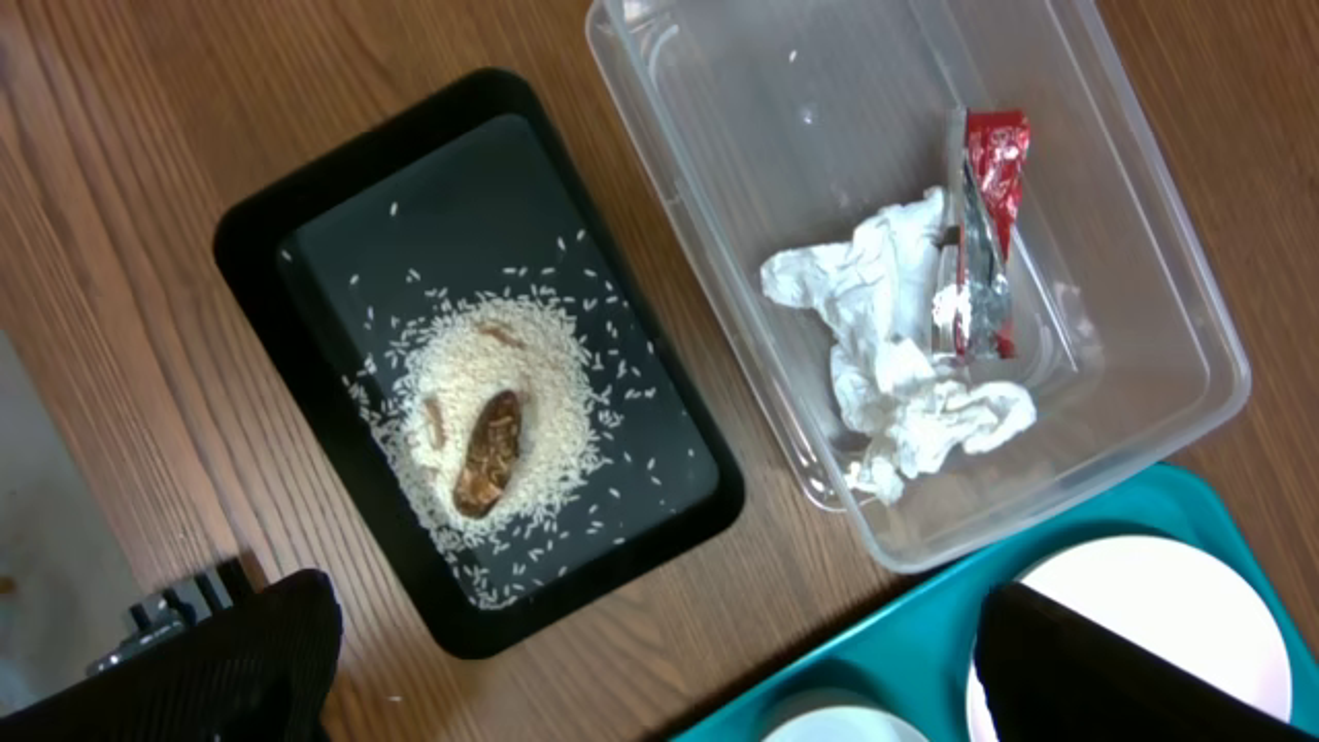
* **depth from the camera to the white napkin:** 33.4 centimetres
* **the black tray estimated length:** 28.3 centimetres
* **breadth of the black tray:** 19.3 centimetres
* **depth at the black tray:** 37.7 centimetres
